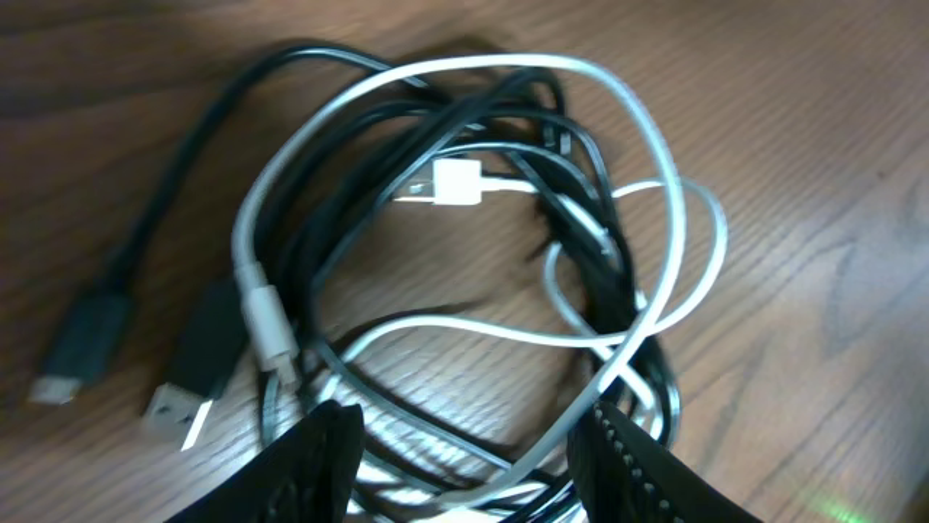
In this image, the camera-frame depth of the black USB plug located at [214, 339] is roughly 0.115 m.
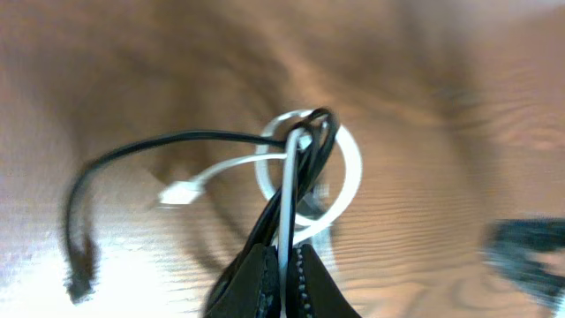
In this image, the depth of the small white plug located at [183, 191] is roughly 0.184 m.
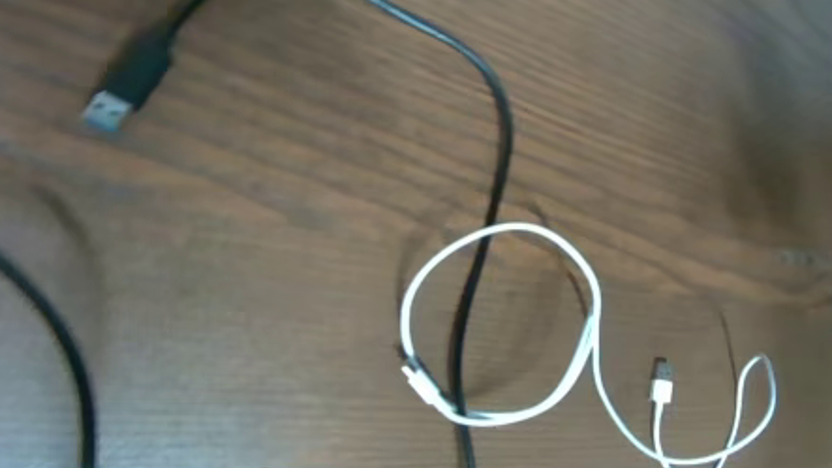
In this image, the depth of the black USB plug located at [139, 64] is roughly 0.241 m.
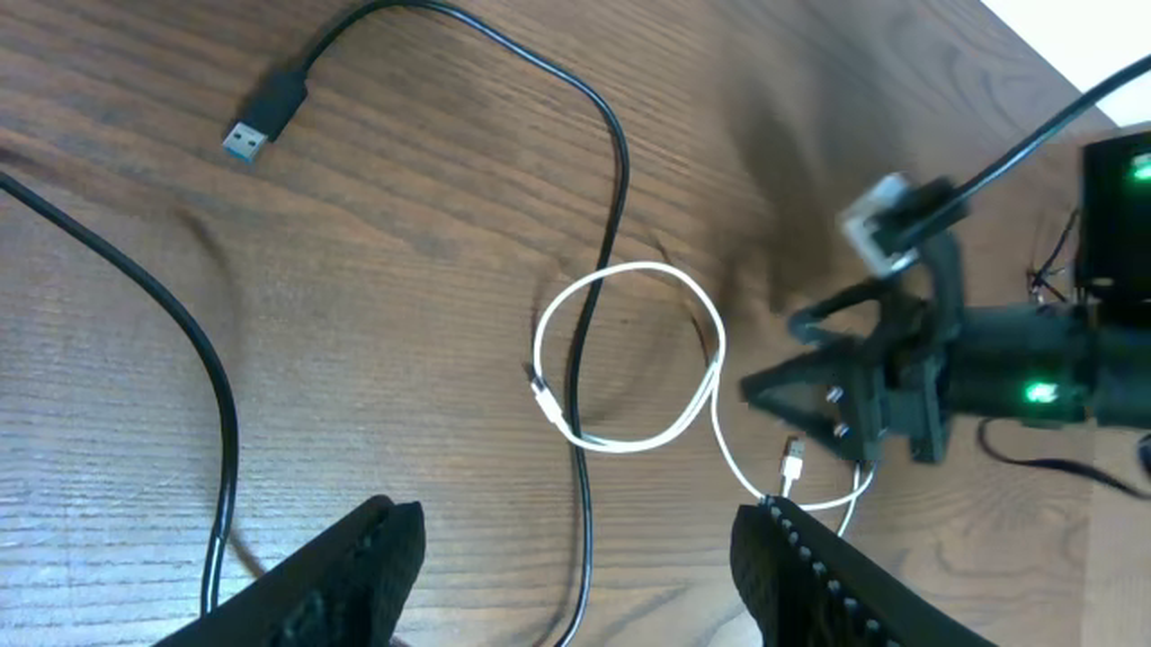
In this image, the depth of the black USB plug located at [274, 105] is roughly 0.241 m.
